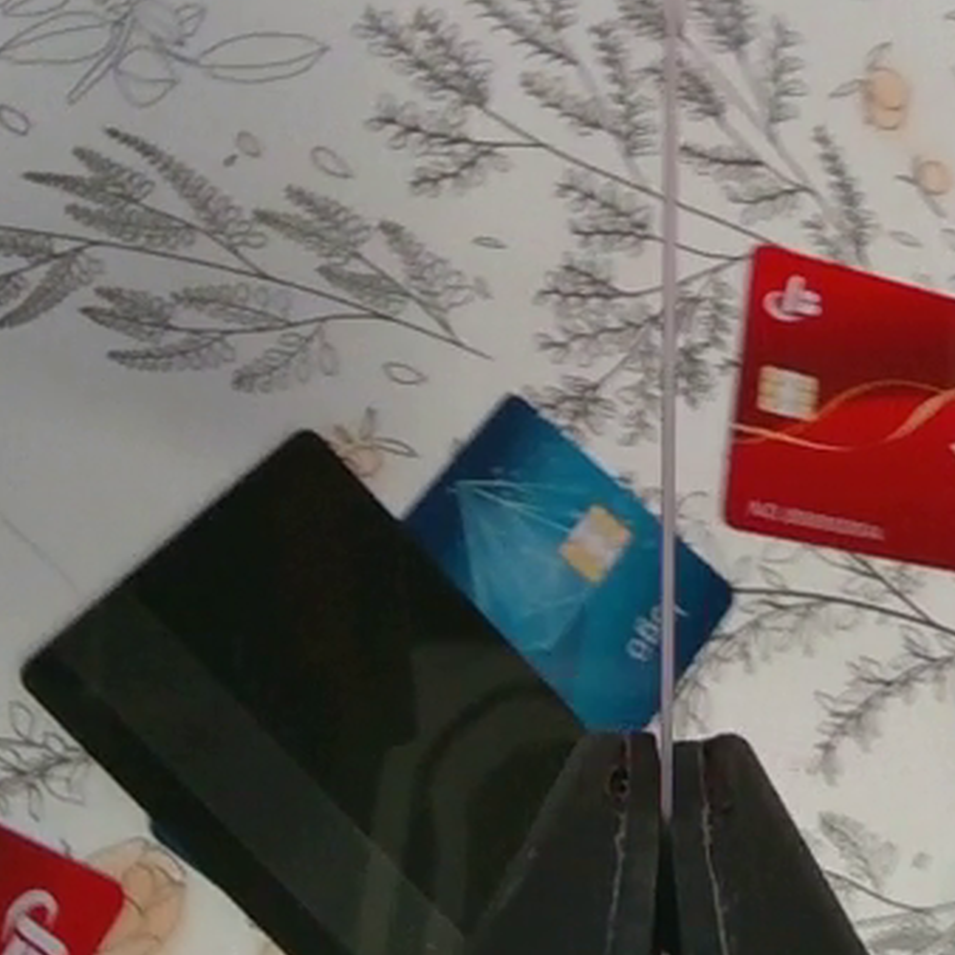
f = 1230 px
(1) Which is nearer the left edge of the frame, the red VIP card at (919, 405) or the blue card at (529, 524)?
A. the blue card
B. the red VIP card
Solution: A
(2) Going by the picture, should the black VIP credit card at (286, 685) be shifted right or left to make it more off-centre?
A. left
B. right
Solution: A
